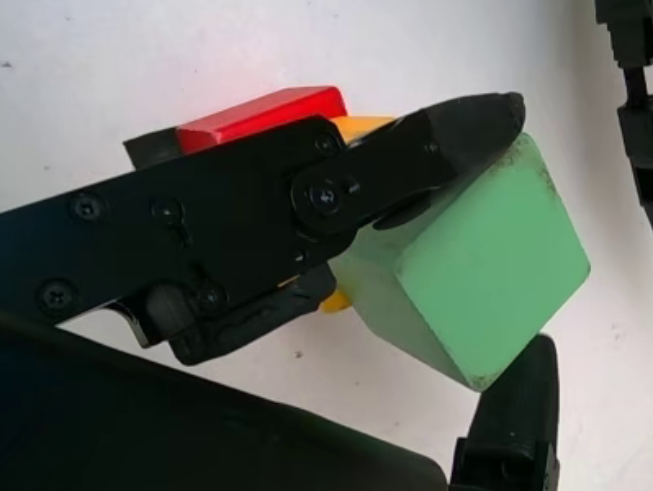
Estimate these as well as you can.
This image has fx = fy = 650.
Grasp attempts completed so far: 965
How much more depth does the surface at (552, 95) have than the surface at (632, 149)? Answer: 3.3 in.
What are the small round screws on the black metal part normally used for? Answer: Screws like these are normally used to fasten parts together.
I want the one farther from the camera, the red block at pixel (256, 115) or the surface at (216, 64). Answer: The surface at (216, 64).
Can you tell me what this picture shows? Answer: Black robotic gripper parts are seen up close around a green block, with red and orange-yellow pieces partly hidden behind them on a pale surface.
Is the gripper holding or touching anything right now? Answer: Yes, its dark fingertip appears to be touching a green block.
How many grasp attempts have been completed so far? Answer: So far, 965 grasp attempts have been completed.
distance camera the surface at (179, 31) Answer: 10.0 in.
